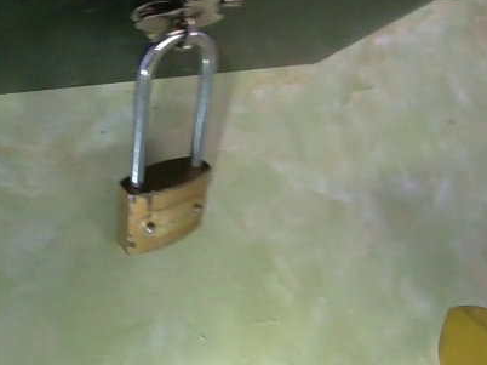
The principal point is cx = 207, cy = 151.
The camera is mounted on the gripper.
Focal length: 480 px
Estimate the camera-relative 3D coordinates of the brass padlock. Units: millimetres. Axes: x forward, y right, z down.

(146, -13, 19)

